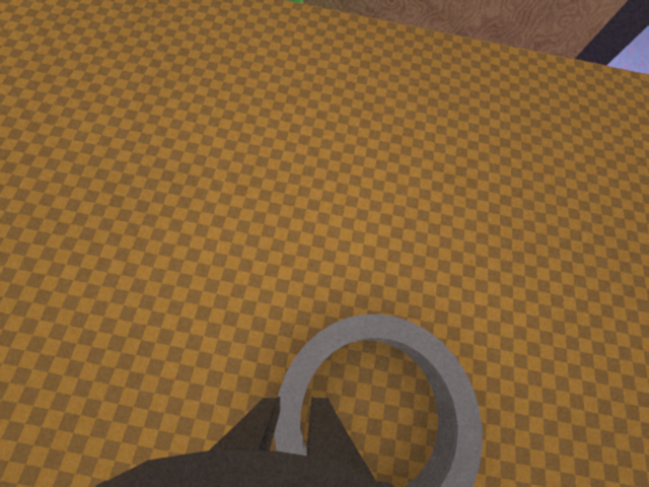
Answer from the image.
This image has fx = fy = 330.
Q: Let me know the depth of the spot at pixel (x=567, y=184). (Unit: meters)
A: ~0.240 m
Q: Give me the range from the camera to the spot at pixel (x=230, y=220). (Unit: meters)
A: ~0.212 m
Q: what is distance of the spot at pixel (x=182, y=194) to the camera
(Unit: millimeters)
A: ~215 mm
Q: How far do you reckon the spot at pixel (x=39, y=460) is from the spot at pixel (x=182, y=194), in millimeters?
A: ~156 mm
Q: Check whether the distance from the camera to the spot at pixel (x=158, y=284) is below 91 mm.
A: no
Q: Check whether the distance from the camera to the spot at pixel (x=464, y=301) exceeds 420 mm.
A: no
